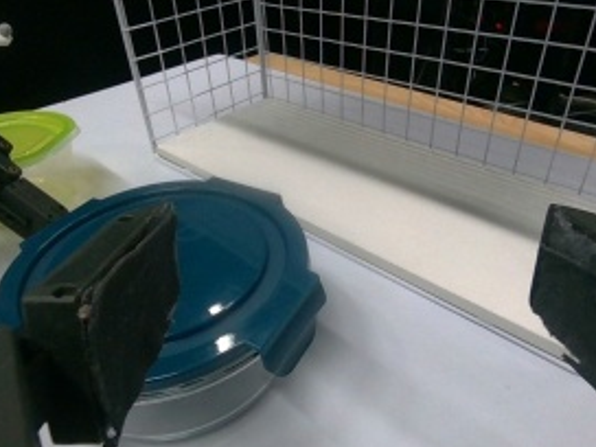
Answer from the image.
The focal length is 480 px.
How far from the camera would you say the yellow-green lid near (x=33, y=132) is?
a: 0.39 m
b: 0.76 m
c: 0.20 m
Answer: a
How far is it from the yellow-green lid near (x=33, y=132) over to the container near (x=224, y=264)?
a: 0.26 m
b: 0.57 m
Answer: a
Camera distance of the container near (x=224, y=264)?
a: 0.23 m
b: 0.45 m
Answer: a
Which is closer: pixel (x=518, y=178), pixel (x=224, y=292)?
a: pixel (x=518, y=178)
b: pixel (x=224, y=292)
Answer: b
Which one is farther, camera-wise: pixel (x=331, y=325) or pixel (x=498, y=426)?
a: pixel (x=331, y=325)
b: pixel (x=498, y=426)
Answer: a
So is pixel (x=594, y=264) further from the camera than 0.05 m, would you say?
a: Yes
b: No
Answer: a
